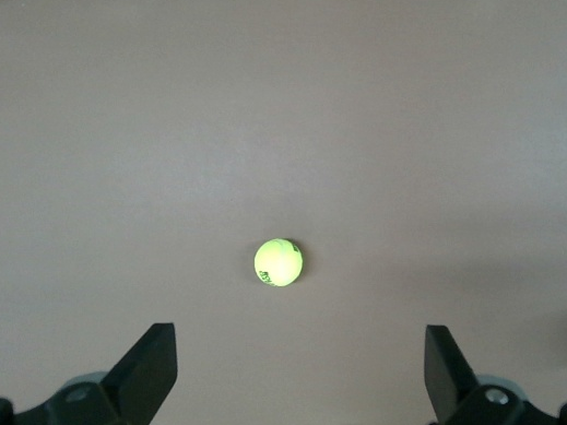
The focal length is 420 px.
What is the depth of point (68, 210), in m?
0.661
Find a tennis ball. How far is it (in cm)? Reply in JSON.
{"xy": [278, 258], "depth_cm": 58.6}
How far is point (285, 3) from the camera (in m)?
0.639
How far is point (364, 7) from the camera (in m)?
0.633
